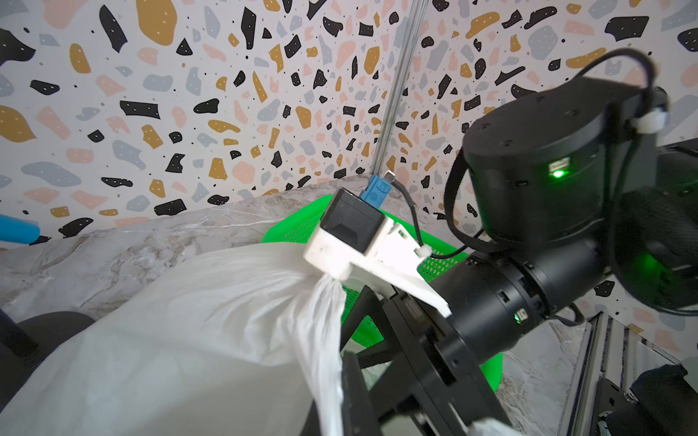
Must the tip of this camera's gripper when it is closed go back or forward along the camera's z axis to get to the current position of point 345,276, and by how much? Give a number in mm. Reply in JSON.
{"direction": "forward", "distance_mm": 42}

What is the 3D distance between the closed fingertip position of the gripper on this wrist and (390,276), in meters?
0.051

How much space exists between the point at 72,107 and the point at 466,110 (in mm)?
819

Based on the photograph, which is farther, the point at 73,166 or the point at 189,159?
the point at 189,159

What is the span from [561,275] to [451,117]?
2.233 ft

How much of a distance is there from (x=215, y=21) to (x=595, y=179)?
56.4 cm

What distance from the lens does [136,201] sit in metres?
0.485

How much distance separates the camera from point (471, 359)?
0.118m

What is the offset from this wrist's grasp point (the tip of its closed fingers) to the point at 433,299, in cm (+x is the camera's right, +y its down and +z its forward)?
(5.0, -1.1, 4.2)

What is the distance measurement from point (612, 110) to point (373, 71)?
713 millimetres

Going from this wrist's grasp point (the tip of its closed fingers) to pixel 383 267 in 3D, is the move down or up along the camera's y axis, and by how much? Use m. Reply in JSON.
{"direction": "up", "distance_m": 0.029}

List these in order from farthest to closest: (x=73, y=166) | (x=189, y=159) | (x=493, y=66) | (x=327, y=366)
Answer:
(x=493, y=66), (x=189, y=159), (x=73, y=166), (x=327, y=366)

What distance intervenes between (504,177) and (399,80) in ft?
2.542

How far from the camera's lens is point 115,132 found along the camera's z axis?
41.3 cm

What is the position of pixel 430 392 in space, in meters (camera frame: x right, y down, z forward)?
(0.038, 0.070, 0.109)

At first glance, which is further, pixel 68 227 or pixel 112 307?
pixel 68 227

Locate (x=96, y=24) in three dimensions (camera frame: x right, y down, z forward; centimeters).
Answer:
(-35.1, -26.7, 34.5)

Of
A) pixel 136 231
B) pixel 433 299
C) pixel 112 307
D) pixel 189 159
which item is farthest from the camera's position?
pixel 189 159

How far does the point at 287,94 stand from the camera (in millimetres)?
582

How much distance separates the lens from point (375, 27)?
63.8cm

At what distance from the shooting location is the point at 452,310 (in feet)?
0.479

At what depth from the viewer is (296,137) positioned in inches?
25.95

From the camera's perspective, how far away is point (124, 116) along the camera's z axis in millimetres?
412

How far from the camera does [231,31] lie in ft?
1.478

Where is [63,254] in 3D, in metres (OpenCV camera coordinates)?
(-0.463, 0.043, 0.400)

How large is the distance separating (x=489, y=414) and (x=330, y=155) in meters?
0.726

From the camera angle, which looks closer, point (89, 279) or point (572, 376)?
point (89, 279)
